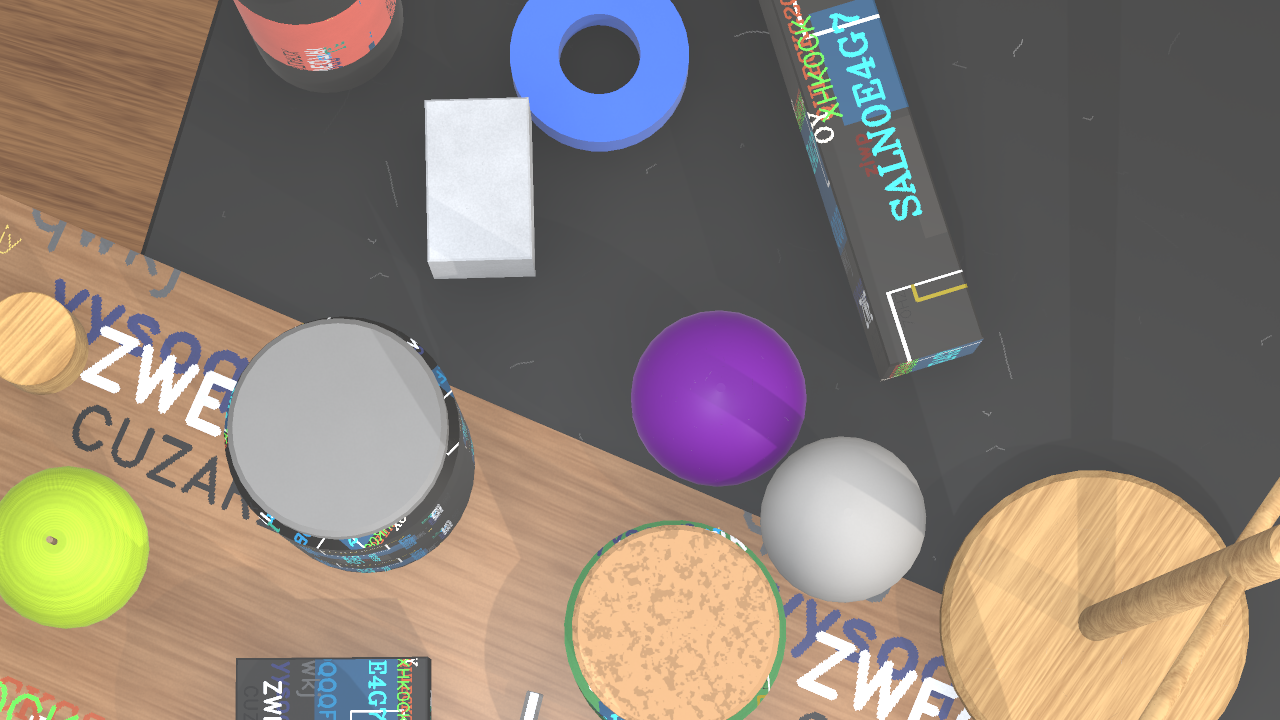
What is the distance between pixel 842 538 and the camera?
1218 mm

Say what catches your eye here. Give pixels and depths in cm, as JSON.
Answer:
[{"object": "jar", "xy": [674, 626], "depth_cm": 115.3}, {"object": "cylinder", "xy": [40, 344], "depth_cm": 125.7}]

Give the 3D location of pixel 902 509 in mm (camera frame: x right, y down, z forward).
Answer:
(97, 55, 1225)

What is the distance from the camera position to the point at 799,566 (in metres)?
1.228

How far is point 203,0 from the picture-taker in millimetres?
2258

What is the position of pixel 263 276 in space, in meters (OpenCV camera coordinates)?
(-0.147, -0.033, 1.294)

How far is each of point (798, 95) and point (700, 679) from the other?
0.248 metres

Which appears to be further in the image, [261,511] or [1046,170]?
[1046,170]

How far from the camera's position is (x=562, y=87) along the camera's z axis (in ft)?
4.217

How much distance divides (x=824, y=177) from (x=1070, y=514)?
160 mm

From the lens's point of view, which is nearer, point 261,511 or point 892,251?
point 261,511

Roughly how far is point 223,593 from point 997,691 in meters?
0.299

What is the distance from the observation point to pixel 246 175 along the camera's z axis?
4.264ft

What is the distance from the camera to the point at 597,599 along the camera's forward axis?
45.46 inches

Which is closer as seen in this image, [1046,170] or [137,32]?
[1046,170]

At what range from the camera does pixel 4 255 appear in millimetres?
1293

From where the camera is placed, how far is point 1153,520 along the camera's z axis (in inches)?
49.84

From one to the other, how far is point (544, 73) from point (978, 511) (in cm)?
23.9
